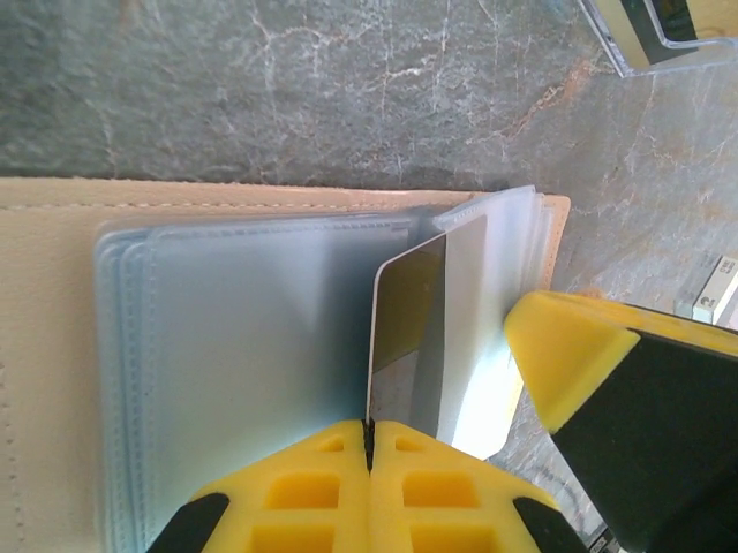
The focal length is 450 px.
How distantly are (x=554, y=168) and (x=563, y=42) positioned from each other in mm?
37

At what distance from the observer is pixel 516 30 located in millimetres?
111

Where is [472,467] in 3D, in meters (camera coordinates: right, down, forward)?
(0.017, 0.030, 0.071)

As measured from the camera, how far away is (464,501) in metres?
0.070

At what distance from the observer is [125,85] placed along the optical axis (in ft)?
0.202

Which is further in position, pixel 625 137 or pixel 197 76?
pixel 625 137

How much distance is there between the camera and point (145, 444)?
3.18 inches

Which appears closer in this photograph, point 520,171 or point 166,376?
point 166,376

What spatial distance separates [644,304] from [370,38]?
0.258 meters

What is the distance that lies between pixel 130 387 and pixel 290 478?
0.101ft

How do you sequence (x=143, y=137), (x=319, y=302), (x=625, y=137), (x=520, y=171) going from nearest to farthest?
1. (x=143, y=137)
2. (x=319, y=302)
3. (x=520, y=171)
4. (x=625, y=137)

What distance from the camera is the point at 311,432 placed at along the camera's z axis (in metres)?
0.108

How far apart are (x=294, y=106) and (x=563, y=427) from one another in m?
0.105

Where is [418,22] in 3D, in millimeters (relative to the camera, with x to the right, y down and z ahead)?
(11, -51, 91)

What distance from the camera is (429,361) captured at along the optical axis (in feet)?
0.403

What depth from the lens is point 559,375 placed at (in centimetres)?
12.4

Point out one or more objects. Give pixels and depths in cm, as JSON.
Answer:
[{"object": "table", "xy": [290, 93], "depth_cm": 7.8}]

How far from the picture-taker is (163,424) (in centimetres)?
8.2
